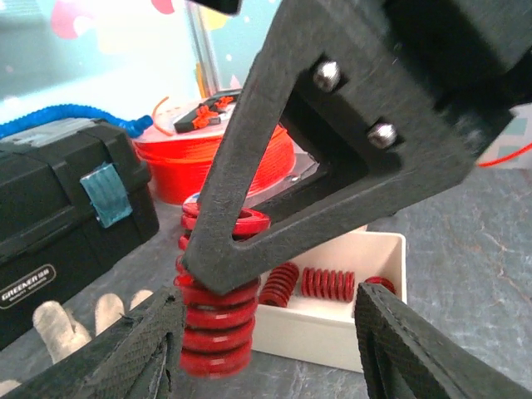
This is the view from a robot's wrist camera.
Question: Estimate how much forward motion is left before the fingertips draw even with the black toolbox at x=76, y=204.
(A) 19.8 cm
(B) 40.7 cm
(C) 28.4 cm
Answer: (C)

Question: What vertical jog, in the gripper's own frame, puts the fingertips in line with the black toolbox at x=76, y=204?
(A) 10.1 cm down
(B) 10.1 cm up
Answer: (A)

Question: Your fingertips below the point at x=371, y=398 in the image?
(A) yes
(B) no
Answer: (B)

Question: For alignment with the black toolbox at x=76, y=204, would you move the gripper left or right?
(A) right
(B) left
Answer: (B)

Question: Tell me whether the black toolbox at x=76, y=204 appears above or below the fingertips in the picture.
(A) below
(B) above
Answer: (B)

